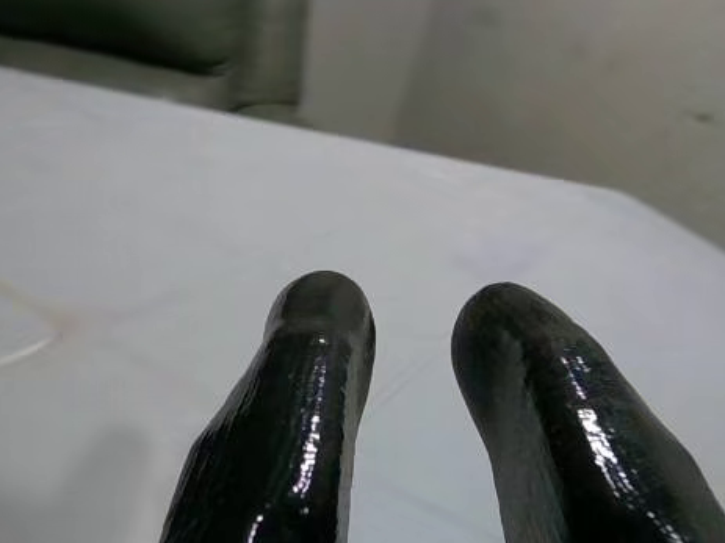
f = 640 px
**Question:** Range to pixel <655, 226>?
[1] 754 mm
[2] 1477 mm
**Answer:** [1] 754 mm

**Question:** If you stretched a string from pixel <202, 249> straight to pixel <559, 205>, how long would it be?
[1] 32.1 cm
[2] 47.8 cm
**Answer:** [2] 47.8 cm

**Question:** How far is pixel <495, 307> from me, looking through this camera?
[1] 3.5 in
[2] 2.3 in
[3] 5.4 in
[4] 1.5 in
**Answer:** [1] 3.5 in

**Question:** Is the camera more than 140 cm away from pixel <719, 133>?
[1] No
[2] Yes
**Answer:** [1] No

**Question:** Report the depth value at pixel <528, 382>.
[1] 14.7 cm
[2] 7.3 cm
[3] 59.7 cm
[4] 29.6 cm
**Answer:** [2] 7.3 cm

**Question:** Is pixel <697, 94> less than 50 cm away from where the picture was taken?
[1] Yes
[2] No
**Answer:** [2] No

